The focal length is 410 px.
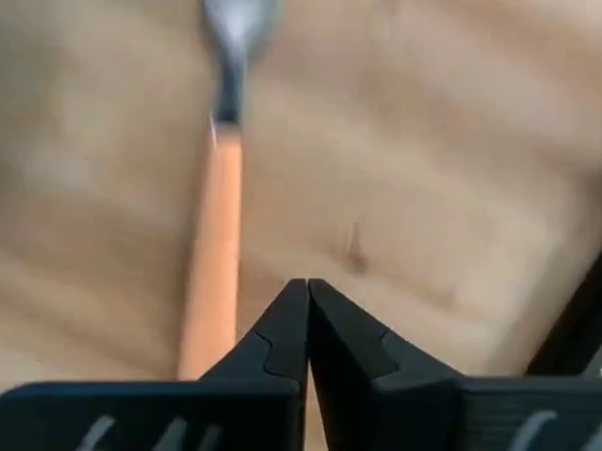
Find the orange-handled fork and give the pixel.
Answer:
[216,213]

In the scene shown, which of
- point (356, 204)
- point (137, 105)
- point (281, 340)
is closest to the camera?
point (281, 340)

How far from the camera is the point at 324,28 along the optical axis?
0.444ft

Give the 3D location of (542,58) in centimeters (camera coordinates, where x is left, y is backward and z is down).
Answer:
(-8.5, -15.0, -5.9)

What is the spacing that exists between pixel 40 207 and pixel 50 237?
0.035ft

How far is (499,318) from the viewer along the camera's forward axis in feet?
0.56

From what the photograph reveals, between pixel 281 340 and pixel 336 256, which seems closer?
pixel 281 340

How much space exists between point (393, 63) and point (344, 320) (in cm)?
9.8

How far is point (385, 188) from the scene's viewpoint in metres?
0.15

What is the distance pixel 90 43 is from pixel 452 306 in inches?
6.30

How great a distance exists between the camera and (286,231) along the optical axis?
14.9 centimetres

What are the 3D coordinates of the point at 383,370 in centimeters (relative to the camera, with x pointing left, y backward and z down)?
(-1.2, -6.3, 2.2)

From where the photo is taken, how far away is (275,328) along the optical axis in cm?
7.6

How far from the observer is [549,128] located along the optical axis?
0.16 metres

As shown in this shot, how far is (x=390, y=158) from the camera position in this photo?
14.9cm

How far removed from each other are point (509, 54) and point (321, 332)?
0.405 feet

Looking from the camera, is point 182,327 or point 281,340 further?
point 182,327

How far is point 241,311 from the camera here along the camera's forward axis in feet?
0.51
